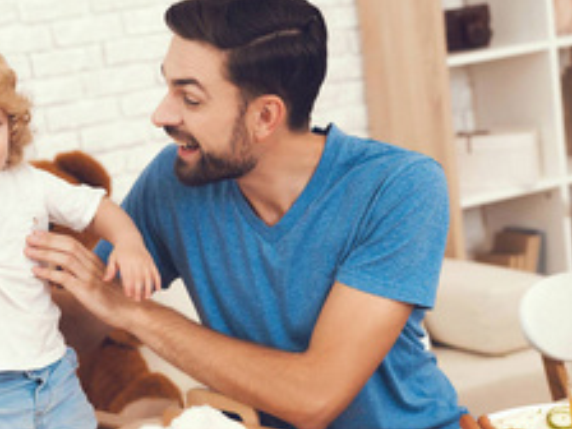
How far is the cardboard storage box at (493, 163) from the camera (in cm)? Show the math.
Endpoints: (456, 162), (541, 162)
Actual span ≈ 24.9 cm
Apparent span = 541 - 456 = 85 px
Focal length ≈ 1380 px
Depth = focal length * actual span / apparent span = 1380 * 24.9 / 85 = 404.3 cm
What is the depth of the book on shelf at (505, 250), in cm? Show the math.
Endpoints: (475, 256), (540, 268)
Actual span ≈ 20.0 cm
Apparent span = sqrt((540 - 475)^2 + (268 - 256)^2) = 66 px
Depth = focal length * actual span / apparent span = 1380 * 20.0 / 66 = 418.2 cm
